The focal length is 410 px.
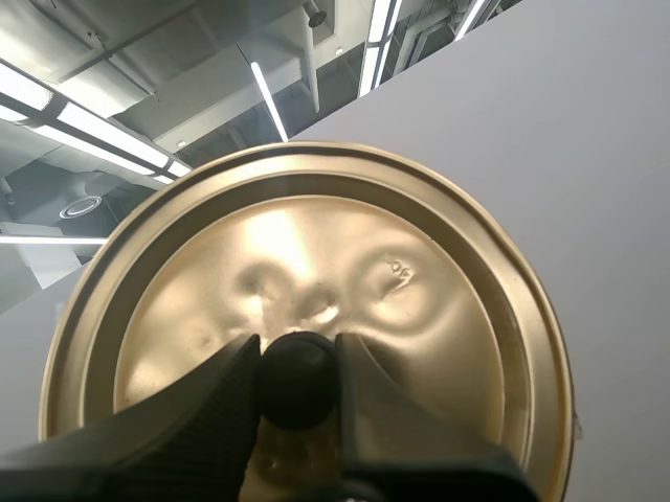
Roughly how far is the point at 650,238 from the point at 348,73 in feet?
10.041

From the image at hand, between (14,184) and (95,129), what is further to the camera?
(14,184)

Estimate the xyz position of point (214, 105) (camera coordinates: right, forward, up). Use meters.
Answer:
(-0.798, 2.520, 0.903)

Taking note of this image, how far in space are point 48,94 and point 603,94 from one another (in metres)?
1.230

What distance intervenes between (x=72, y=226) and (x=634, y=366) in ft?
9.494

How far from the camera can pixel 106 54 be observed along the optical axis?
1.810 meters

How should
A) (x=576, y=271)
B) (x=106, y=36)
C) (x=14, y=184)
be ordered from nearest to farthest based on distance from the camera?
(x=576, y=271)
(x=106, y=36)
(x=14, y=184)

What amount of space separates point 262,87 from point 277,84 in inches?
4.93

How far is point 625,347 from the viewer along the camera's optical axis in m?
0.425

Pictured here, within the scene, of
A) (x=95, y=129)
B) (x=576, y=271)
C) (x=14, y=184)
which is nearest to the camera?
(x=576, y=271)

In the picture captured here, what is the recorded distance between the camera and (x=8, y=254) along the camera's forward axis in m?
2.020

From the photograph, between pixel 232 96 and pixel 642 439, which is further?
pixel 232 96

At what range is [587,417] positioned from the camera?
42.8 centimetres

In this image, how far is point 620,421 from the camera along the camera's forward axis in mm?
429

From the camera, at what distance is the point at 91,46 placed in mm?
1745

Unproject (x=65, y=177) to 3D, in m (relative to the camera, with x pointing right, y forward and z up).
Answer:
(-1.639, 2.384, 0.432)

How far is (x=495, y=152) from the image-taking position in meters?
0.437

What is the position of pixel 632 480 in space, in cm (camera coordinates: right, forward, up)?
(31.0, 43.2, -24.7)

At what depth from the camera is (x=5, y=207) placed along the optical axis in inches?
91.22

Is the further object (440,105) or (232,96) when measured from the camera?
(232,96)

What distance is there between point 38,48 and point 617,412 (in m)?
2.200

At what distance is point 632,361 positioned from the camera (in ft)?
1.397

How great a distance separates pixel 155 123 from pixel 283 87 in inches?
33.21
